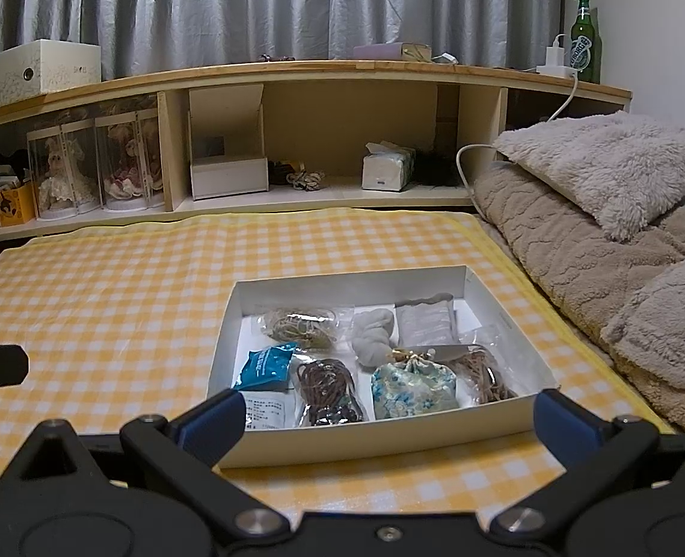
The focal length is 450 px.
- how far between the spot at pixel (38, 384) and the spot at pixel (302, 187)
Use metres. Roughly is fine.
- 0.70 metres
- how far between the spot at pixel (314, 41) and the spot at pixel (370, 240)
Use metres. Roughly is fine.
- 0.62 metres
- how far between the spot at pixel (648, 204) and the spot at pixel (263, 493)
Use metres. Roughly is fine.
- 0.62 metres
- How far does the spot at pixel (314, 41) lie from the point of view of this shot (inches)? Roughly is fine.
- 41 inches
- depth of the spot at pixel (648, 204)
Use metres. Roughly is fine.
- 0.54 metres
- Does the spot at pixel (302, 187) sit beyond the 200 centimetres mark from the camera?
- no
